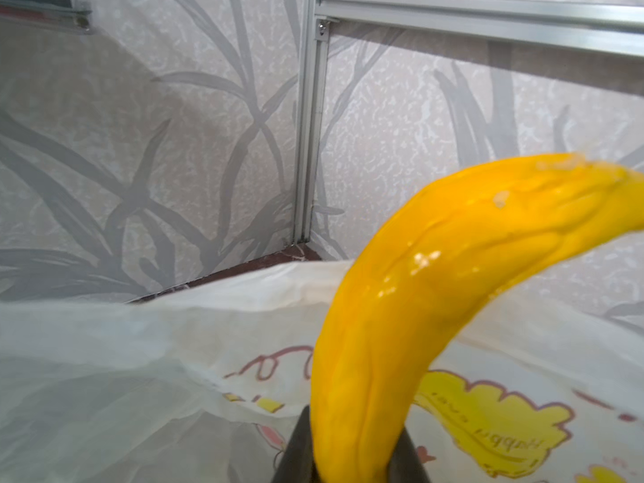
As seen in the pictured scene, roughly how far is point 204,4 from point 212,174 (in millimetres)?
217

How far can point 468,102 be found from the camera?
0.36 m

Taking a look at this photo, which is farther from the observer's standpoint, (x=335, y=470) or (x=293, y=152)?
(x=293, y=152)

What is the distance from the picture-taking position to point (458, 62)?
1.166 ft

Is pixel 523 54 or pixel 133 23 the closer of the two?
pixel 523 54

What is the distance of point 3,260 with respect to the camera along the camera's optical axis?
1.339 feet

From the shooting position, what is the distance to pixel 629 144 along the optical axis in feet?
0.84

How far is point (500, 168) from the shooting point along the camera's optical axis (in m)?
0.06

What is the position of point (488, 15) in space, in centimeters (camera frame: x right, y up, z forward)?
(16.8, 21.2, 29.2)

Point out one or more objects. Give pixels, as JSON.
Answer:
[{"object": "banana", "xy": [416, 302]}]

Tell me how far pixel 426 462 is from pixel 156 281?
0.50m

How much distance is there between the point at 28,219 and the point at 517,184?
1.744ft

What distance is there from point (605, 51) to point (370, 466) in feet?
1.11

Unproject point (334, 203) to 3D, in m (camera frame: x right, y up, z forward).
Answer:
(0.026, 0.069, 0.595)

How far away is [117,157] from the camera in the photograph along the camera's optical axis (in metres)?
0.43

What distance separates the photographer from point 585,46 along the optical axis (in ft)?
0.78

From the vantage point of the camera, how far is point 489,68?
331 millimetres

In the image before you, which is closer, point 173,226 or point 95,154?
point 95,154
